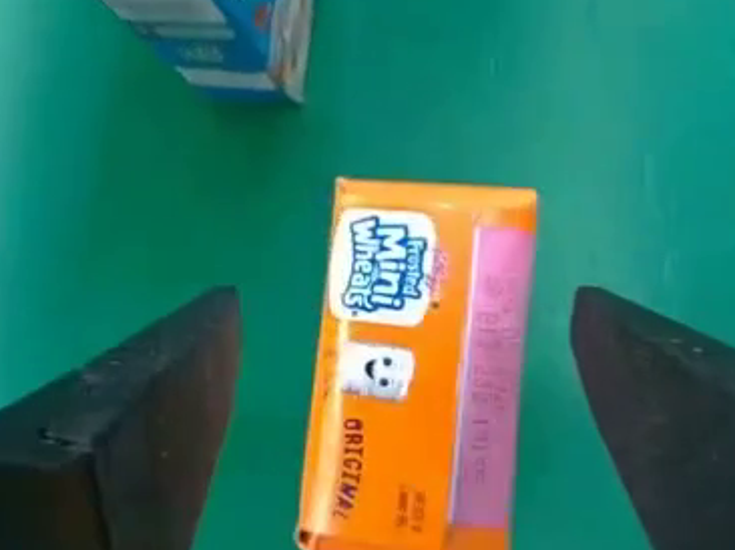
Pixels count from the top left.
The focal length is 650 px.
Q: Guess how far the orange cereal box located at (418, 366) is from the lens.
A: approximately 0.119 m
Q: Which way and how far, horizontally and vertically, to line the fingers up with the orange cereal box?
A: right: 0.003 m, down: 0.013 m
